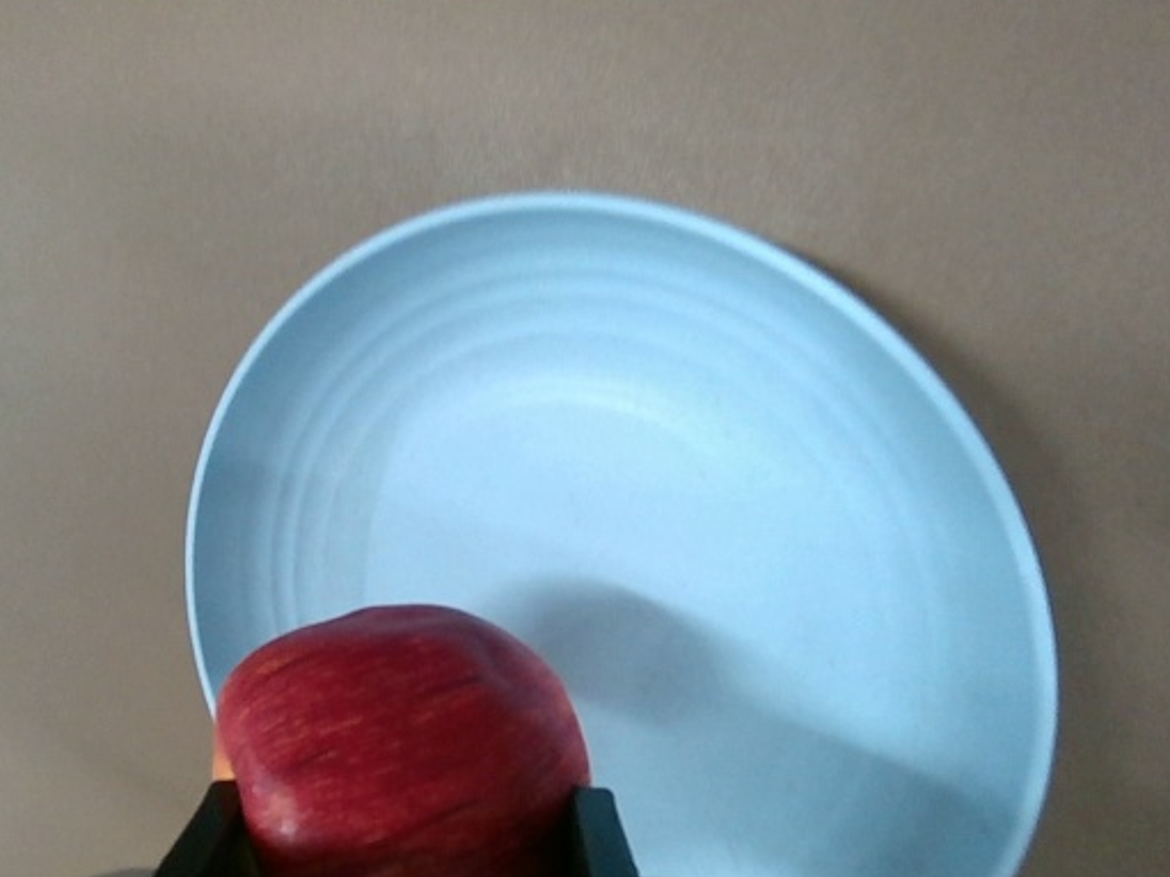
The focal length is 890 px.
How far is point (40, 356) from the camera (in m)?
0.283
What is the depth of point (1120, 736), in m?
0.172
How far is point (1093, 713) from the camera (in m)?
0.173
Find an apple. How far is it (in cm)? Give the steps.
Position in the image: (401, 747)
Edges: (254, 852), (585, 752)
Apparent size = √((585 - 254)² + (852 - 752)²) = 346 px
Physical size ≈ 5.6 cm
Depth = focal length × physical size / apparent size = 890 × 5.6 / 346 = 14.4 cm
